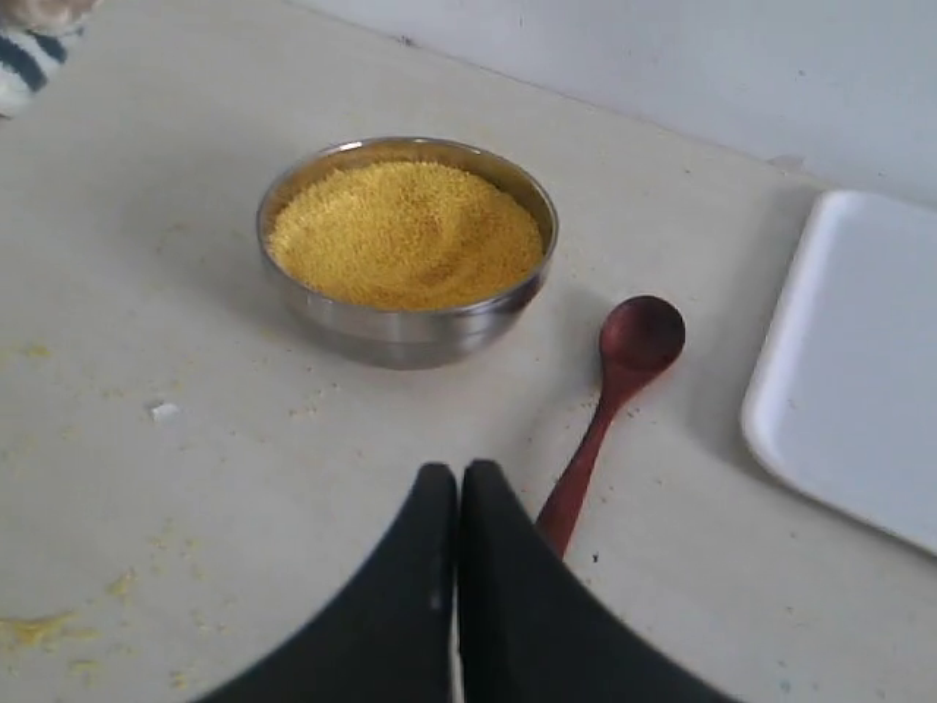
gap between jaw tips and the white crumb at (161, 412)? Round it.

Approx. 10 inches.

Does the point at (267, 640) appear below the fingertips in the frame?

Yes.

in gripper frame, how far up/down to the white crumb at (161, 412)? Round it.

3 inches down.

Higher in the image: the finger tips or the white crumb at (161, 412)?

The white crumb at (161, 412).

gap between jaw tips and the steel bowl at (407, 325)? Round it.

Approx. 7 inches.

